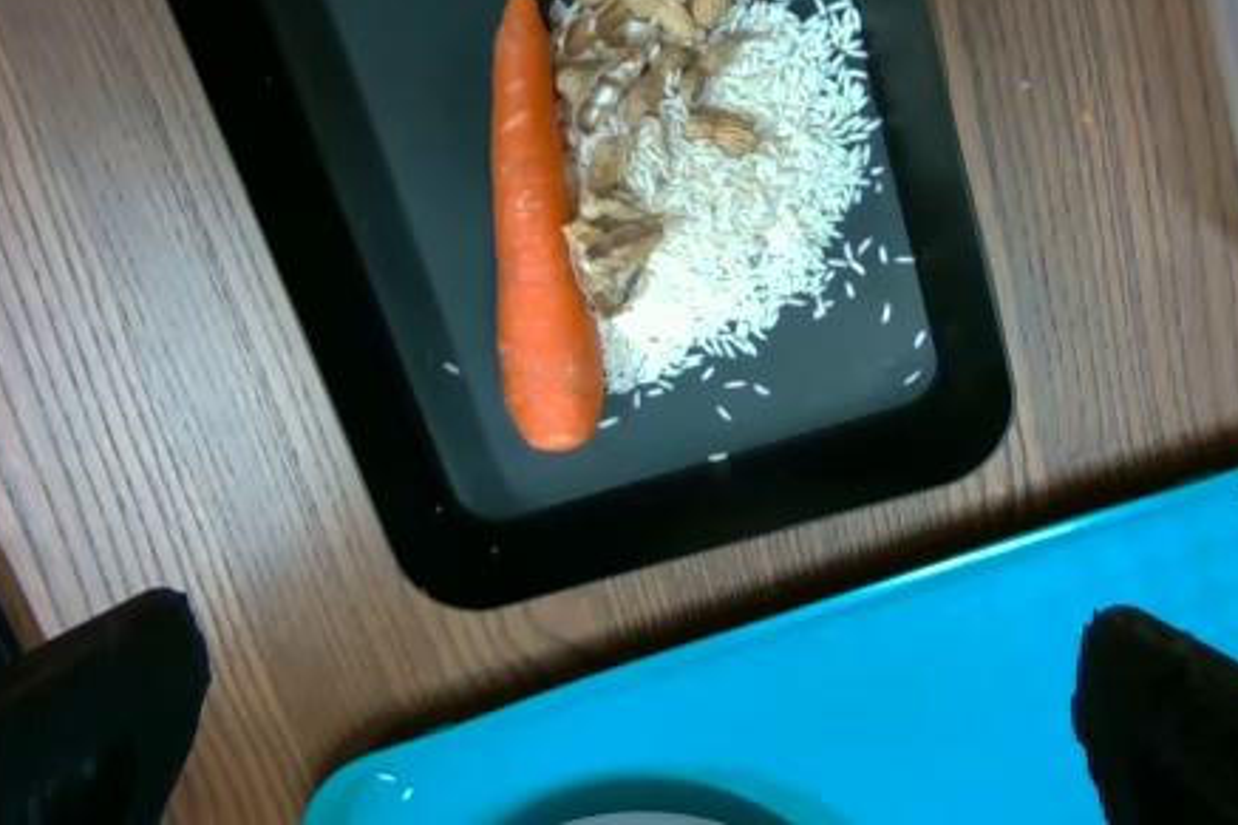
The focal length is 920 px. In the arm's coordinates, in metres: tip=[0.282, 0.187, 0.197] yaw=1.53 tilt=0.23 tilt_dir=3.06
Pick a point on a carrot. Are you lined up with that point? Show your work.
Carrot: pixel (548, 341)
Going straight down, the gripper lands at: (636, 297)
Offset right in the picture ≈ -0.025 m
Offset up in the picture ≈ -0.013 m
Picture right, in the arm's axes = (cos(yaw), sin(yaw)) = (cos(1.53), sin(1.53)) = (0.041, 0.999)
Picture up, in the arm's axes = (-sin(yaw), cos(yaw)) = (-0.999, 0.041)
Move = offset right × picture right + offset up × picture up = -0.025 × (0.041, 0.999) + (-0.013) × (-0.999, 0.041) = (0.012, -0.026) m
Goal = tip + move = (0.282, 0.187) + (0.012, -0.026) = (0.294, 0.161) m
Distance to move = √(0.012² + (-0.026)²) = 0.029 m
Lined up (within 0.02 m)? 0.029 ≥ 0.02, so no
